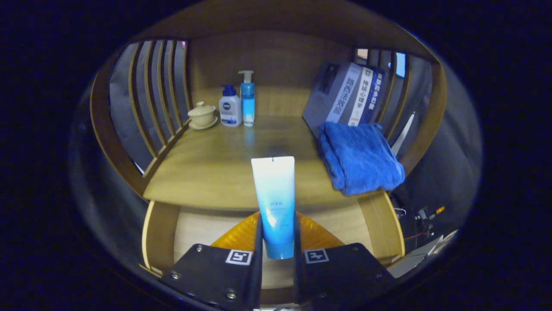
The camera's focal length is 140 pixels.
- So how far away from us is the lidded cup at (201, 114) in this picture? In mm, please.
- 317 millimetres.
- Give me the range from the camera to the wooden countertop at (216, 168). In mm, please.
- 251 millimetres.
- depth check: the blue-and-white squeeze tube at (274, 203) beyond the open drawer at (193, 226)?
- Nope.
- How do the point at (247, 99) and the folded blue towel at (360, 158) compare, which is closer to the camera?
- The folded blue towel at (360, 158).
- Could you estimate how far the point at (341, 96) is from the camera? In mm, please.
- 277 millimetres.
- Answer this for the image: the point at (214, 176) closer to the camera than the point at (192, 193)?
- Nope.
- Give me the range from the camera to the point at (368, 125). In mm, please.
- 298 millimetres.
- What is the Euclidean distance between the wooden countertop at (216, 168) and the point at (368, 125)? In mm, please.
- 371 millimetres.
